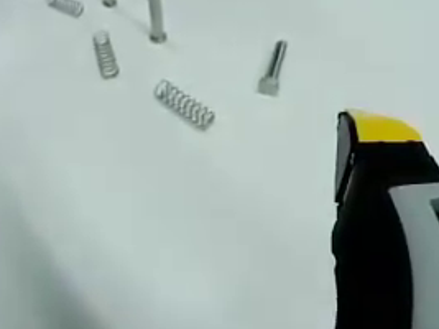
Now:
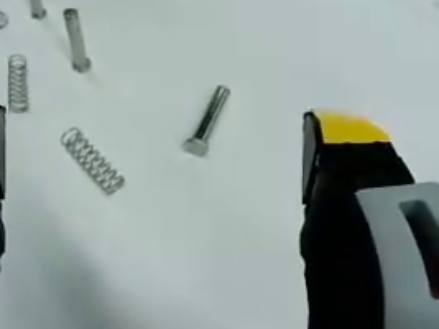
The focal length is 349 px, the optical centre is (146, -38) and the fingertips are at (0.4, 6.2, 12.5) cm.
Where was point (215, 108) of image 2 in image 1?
[278, 57]
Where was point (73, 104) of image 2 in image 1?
[157, 66]
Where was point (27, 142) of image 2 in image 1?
[122, 98]
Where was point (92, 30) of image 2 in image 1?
[162, 10]
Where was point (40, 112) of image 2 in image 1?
[129, 75]
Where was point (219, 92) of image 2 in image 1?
[280, 47]
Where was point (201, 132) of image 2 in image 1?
[270, 75]
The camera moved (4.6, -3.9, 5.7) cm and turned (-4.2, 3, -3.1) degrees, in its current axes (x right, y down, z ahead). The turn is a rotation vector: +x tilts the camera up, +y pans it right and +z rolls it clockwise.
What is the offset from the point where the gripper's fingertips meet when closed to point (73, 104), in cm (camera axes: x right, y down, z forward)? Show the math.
Same point in image 1: (157, 66)
Lens distortion: too large to triangulate
Estimated depth: about 24.6 cm
Right of the camera: about -5.6 cm
Down from the camera: about 10.8 cm
Offset = (right, down, depth) - fingertips = (-5.6, 10.8, 24.6) - (0.4, 6.2, 12.5) = (-6.0, 4.6, 12.1) cm
Would closing now pinch that exact spot? no
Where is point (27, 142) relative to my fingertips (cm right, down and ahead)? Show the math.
Same point in image 1: (122, 98)
Lens distortion: too large to triangulate
Estimated depth: about 21.4 cm
Right of the camera: about -8.5 cm
Down from the camera: about 12.7 cm
Offset = (right, down, depth) - fingertips = (-8.5, 12.7, 21.4) - (0.4, 6.2, 12.5) = (-8.9, 6.5, 8.9) cm
Would closing now pinch that exact spot? no
